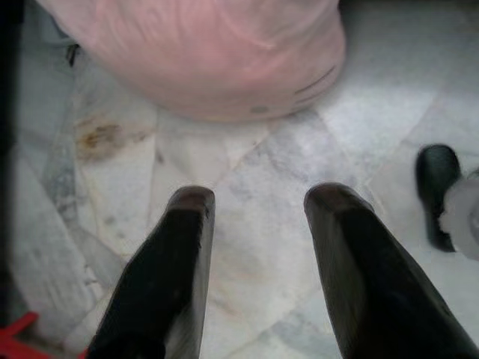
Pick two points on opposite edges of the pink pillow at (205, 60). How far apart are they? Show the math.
Physical size: about 37.9 cm
Edge pixels: (96, 60), (343, 60)
Size in pixels = 343 - 96 = 247 px
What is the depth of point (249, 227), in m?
0.685
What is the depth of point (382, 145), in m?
0.580
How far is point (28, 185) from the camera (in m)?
0.905
